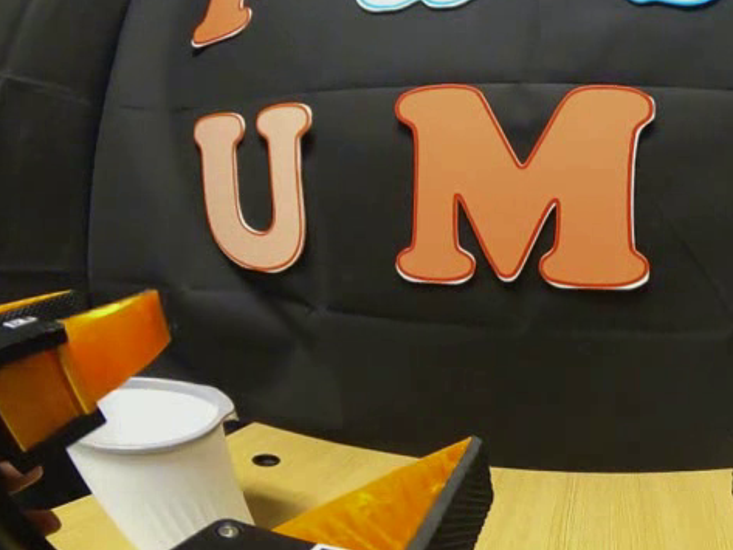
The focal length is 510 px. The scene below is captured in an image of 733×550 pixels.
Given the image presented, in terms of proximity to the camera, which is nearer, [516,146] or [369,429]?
[516,146]

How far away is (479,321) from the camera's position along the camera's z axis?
2.200 ft

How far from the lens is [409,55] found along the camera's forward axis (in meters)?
0.64

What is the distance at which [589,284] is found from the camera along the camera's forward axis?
1.890ft

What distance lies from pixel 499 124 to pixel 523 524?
2.009 feet

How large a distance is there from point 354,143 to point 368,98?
0.07 meters

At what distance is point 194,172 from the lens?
84.4 cm

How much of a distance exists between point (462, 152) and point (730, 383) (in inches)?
20.34

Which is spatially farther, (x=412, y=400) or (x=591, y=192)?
(x=412, y=400)

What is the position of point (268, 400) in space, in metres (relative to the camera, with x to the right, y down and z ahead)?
(-0.203, 0.262, 0.912)

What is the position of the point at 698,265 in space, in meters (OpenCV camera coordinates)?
(0.408, -0.006, 0.516)

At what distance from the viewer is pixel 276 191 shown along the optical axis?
2.519 ft

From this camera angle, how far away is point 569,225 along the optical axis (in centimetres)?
57.1

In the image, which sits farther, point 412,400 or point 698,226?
point 412,400

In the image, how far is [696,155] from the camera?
488 mm

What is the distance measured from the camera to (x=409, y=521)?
11.1cm

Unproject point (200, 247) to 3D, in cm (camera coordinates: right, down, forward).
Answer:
(-30.9, -4.5, 87.0)

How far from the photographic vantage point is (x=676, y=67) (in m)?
0.48

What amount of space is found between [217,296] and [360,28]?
54.3 centimetres

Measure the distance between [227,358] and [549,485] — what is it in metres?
0.60

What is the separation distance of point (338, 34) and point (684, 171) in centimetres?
55.6
